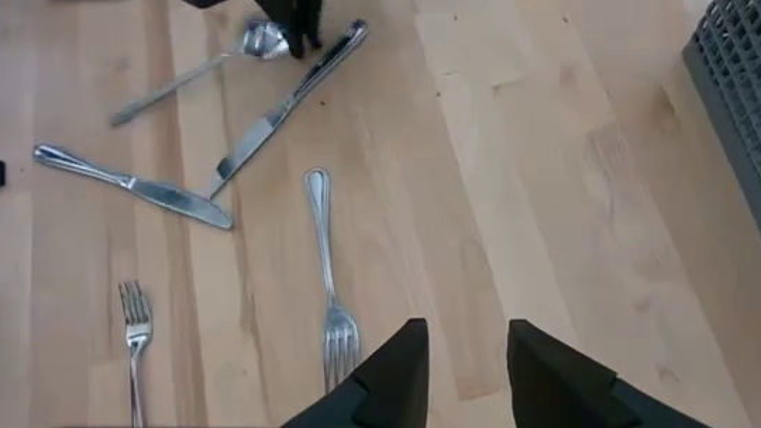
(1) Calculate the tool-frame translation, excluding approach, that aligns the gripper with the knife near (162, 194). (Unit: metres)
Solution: It's 0.240 meters to the left and 0.032 meters down.
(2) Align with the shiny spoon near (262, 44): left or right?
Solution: It's left for the shiny spoon near (262, 44).
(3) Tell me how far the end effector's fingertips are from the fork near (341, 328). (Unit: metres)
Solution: Something like 0.253 meters.
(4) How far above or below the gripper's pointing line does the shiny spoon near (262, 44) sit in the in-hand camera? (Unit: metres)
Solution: About 0.093 meters up.
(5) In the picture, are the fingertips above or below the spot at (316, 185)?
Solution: In the picture, the fingertips are below the spot at (316, 185).
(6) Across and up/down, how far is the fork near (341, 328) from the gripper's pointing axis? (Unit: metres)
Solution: The sideways and vertical offset from the gripper's axis to the fork near (341, 328) is 0.076 meters to the left and 0.118 meters down.
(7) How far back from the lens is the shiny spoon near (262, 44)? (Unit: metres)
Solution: It's roughly 0.434 meters from the lens.
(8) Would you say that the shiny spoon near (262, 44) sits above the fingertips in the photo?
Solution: Yes.
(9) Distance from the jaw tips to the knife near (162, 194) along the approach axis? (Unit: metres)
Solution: Around 0.289 meters forward.
